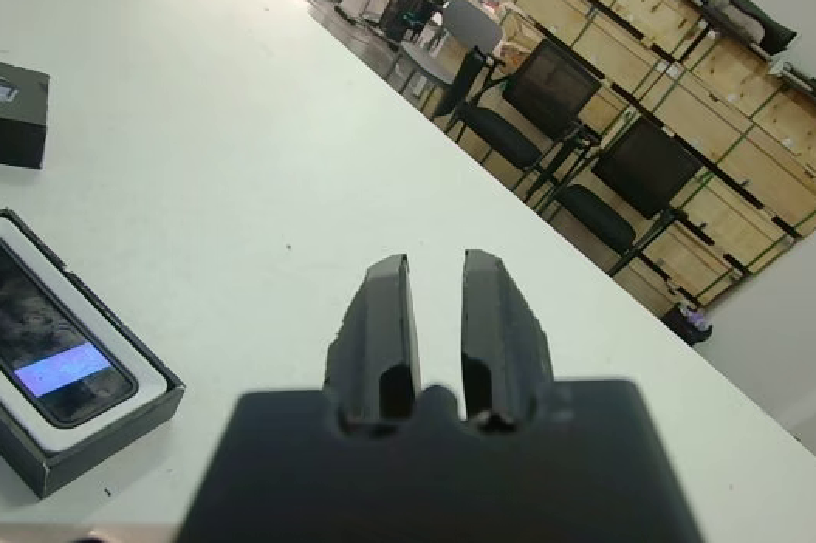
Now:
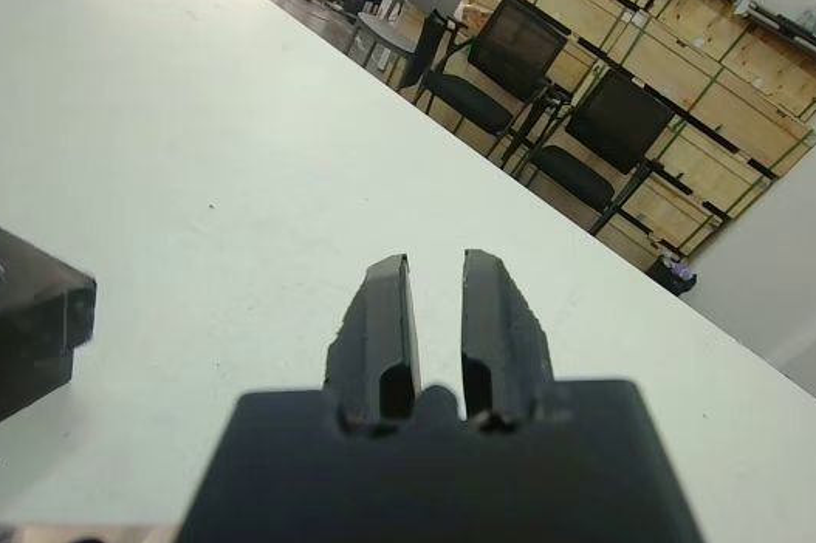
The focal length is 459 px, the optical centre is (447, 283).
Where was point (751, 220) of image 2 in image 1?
[771, 277]
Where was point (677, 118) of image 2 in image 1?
[704, 169]
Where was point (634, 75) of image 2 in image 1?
[664, 123]
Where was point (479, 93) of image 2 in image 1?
[510, 128]
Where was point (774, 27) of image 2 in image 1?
[808, 89]
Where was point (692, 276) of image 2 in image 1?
[708, 327]
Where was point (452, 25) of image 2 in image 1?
[491, 61]
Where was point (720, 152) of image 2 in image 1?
[745, 206]
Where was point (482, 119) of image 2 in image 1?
[511, 153]
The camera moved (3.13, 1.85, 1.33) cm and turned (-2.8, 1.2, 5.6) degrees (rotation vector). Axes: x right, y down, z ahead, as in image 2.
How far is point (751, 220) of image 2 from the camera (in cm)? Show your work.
Match in image 1: (771, 277)
Lens distortion: small
Without the rotation = (771, 277) rotated by (2.8, -1.2, -5.6) degrees = (755, 224)
Disparity in x = 755 - 751 = 4 px, too small to triangulate
Depth ≈ 267.1 cm
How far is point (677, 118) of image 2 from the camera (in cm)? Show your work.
Match in image 1: (704, 169)
Lens distortion: small
Without the rotation = (704, 169) rotated by (2.8, -1.2, -5.6) degrees = (682, 122)
Disparity in x = 682 - 677 = 5 px, too small to triangulate
Depth ≈ 265.6 cm
